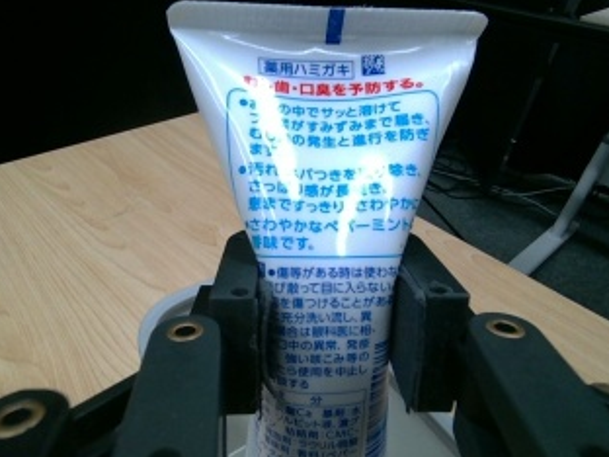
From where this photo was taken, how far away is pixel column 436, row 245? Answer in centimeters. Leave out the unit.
40.0

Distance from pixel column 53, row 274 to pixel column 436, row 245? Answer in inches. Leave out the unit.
12.9

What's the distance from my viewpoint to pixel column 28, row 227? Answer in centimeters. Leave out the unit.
36.3

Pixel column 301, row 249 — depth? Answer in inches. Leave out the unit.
3.1

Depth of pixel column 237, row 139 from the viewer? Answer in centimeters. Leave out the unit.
7.9

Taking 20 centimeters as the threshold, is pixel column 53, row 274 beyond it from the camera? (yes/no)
Yes

